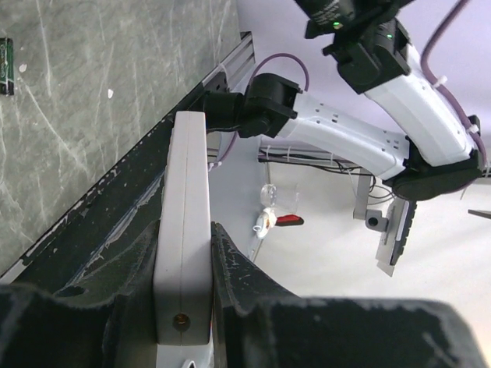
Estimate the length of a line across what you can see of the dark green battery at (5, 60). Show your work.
Physical size ≈ 4.3 cm
Edges: (5, 37), (6, 94)
Size in pixels = √((6 − 5)² + (94 − 37)²) = 57 px
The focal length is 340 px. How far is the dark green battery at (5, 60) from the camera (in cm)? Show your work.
Distance from the camera = focal length × physical size ÷ size in pixels = 340 × 4.3 ÷ 57 = 25.6 cm
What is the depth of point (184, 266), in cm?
9.4
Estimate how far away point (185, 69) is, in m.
0.512
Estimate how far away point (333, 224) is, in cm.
123.0
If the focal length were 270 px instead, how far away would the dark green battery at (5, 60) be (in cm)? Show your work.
Distance from the camera = focal length × physical size ÷ size in pixels = 270 × 4.3 ÷ 57 = 20.4 cm
